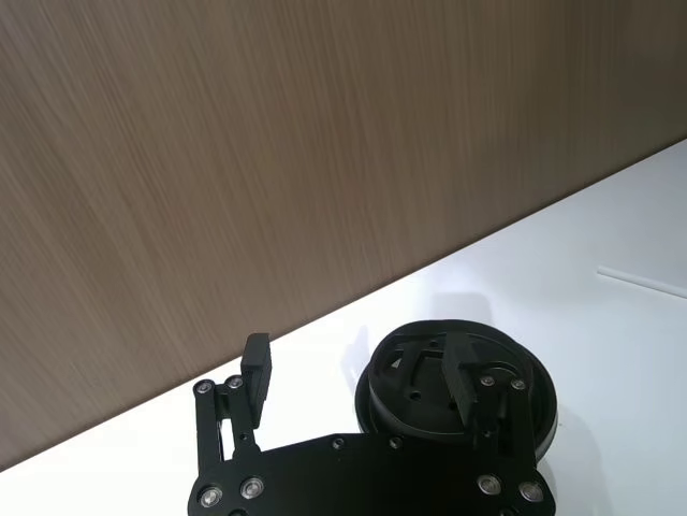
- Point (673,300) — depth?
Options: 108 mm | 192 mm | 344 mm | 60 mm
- 344 mm
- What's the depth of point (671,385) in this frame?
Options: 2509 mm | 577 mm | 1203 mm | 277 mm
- 277 mm
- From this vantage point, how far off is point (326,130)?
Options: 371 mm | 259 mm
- 371 mm
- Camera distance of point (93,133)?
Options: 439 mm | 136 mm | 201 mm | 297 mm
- 297 mm
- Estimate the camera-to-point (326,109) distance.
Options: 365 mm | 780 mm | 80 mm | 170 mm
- 365 mm
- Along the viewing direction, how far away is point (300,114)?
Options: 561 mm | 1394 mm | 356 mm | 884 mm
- 356 mm
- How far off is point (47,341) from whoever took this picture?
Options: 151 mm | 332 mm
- 332 mm
